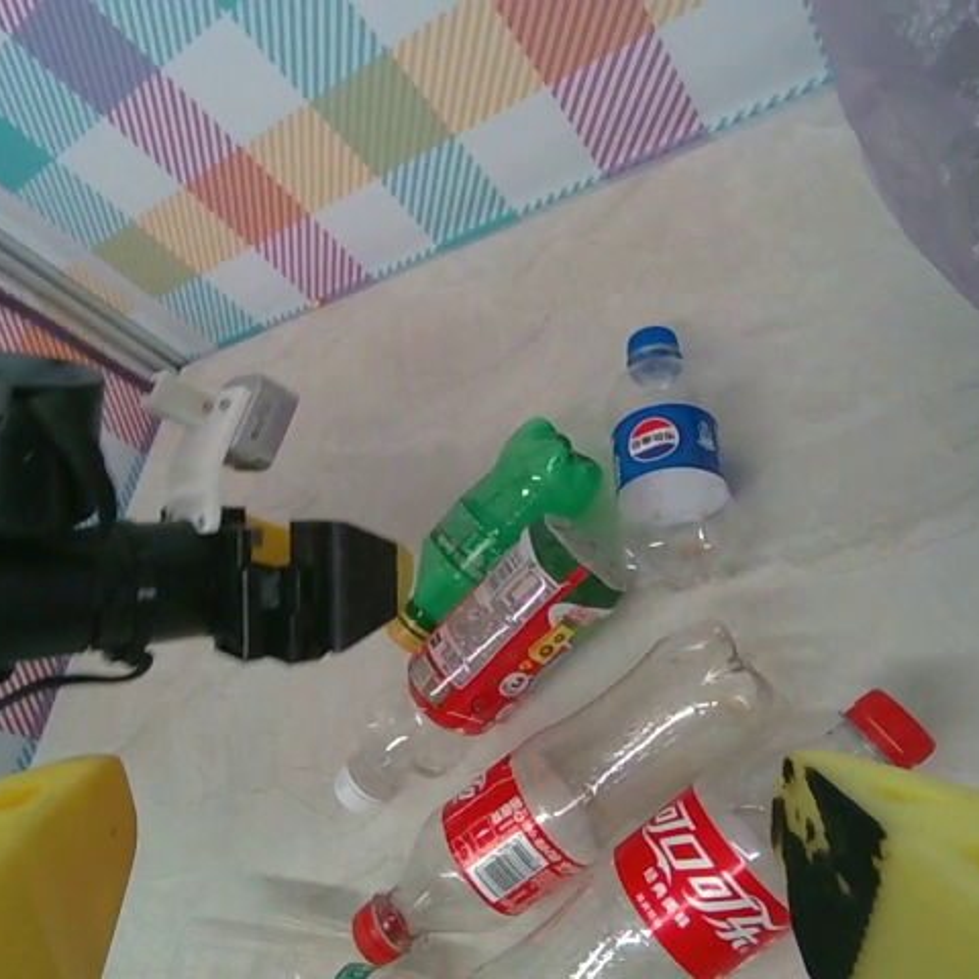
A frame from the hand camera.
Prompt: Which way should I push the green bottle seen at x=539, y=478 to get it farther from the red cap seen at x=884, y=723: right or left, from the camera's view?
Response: Left.

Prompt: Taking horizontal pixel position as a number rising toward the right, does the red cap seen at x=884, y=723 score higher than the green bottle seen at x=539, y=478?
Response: Yes.

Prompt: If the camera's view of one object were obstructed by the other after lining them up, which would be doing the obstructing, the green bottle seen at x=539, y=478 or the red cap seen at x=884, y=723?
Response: The red cap.

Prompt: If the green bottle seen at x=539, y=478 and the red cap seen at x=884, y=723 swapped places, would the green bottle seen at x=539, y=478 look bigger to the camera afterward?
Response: Yes.

